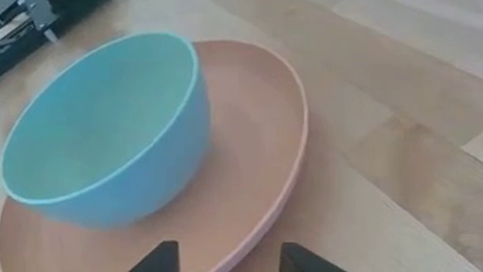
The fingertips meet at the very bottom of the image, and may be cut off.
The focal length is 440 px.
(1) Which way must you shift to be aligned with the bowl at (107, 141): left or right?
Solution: left
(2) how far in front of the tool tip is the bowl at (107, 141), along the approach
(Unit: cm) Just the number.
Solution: 24.2
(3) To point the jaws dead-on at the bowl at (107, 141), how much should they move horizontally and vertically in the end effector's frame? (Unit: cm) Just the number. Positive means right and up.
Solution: [-8.0, -2.7]
